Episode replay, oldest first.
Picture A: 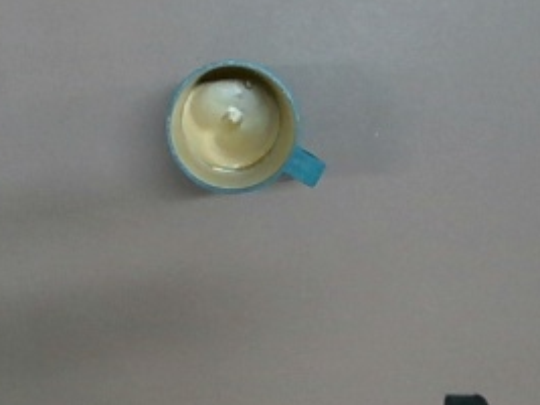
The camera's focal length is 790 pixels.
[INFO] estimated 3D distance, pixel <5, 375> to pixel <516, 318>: 38.8 cm
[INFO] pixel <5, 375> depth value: 59.6 cm
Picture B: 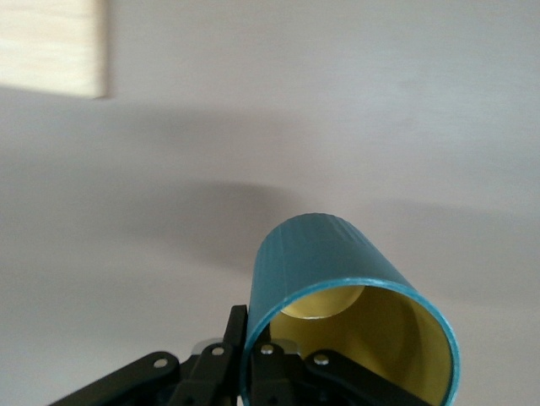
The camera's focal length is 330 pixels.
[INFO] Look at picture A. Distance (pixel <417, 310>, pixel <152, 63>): 27.1 cm
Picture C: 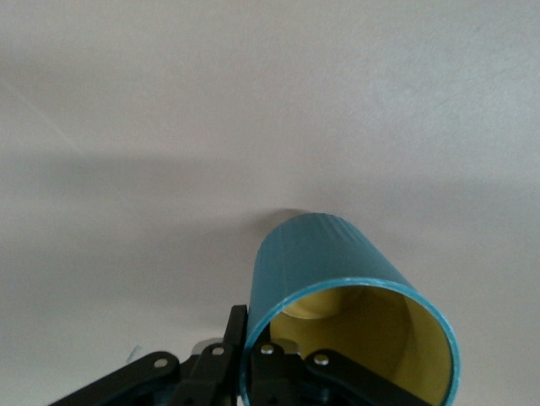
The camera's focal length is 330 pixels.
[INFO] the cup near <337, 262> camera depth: 12.7 cm
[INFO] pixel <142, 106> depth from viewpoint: 22.3 cm
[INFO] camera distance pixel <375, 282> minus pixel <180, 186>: -12.3 cm
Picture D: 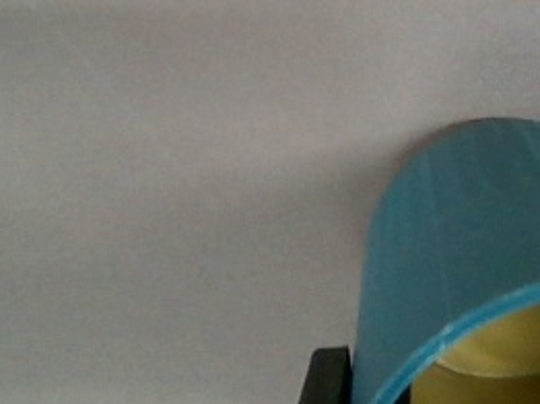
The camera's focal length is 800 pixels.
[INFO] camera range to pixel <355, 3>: 20.0 cm
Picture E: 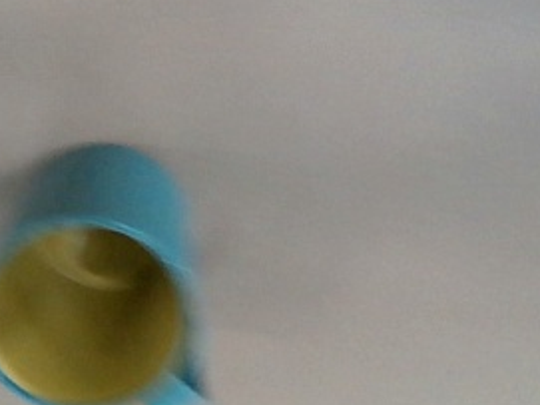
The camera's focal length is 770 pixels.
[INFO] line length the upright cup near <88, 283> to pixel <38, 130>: 7.7 cm
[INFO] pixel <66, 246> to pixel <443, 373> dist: 21.0 cm
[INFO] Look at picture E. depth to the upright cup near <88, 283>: 36.7 cm
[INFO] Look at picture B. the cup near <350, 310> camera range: 20.7 cm
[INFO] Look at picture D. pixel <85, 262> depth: 24.0 cm
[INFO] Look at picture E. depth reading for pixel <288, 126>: 36.4 cm
